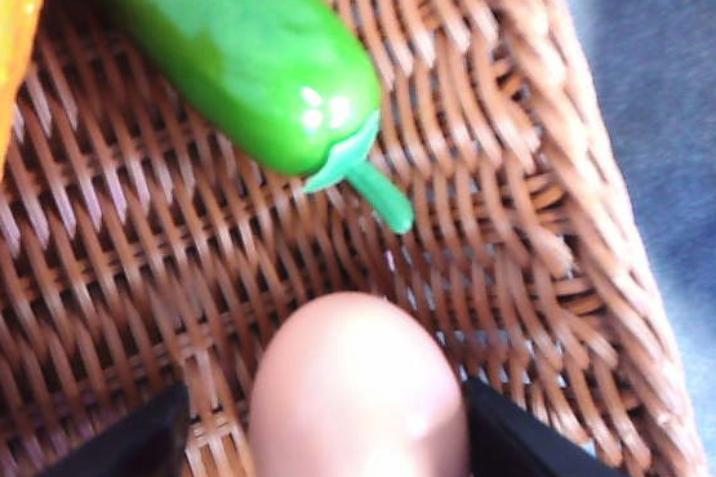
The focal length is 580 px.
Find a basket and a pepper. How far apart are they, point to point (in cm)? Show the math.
Basket: pixel (550, 241), depth ≈ 11.2 cm
Pepper: pixel (247, 53), depth ≈ 10.3 cm
Difference across the image ≈ 6.5 cm
Depth difference = 11.2 - 10.3 = 0.9 cm
Distance = sqrt(difference across the image^2 + depth difference^2) = sqrt(6.5^2 + 0.9^2) = 6.6 cm
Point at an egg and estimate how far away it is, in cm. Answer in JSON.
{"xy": [359, 428], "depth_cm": 9.8}
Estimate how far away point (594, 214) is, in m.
0.10
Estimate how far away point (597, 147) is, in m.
0.11
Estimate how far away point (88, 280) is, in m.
0.12
